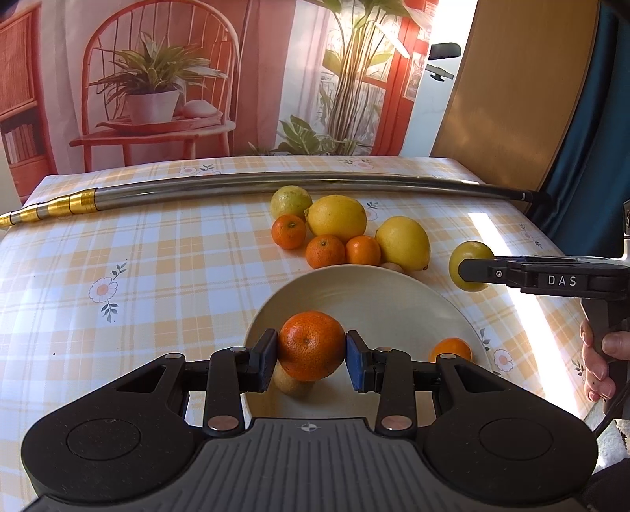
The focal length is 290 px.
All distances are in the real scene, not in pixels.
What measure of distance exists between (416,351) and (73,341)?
0.294 meters

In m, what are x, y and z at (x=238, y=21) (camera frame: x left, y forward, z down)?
(0.163, 0.484, -0.558)

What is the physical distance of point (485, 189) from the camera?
1.601 ft

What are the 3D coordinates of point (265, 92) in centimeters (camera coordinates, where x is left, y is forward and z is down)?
(11.2, 64.3, -43.6)

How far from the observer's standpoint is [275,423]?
0.199 ft

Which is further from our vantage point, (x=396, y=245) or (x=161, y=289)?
(x=396, y=245)

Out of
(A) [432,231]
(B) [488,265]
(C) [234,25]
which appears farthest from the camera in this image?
(C) [234,25]

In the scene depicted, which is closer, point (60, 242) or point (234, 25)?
point (60, 242)

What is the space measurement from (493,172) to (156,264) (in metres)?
0.766

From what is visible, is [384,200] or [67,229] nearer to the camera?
[67,229]

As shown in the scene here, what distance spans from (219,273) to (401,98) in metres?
0.742

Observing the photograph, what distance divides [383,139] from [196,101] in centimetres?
53.1

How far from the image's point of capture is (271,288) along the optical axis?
265 millimetres

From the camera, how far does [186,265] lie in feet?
0.875

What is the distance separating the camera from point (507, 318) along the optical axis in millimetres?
279

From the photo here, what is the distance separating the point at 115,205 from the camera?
30.4 cm

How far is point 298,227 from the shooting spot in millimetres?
292

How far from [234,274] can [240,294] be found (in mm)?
26

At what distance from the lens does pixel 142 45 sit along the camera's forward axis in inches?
17.76

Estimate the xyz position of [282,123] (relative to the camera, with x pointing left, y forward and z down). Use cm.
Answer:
(7.2, 71.6, -38.0)

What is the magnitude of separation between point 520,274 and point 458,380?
5.38 inches

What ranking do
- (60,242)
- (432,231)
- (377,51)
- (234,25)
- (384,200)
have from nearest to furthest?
(60,242), (432,231), (384,200), (234,25), (377,51)

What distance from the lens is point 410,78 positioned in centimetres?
67.4
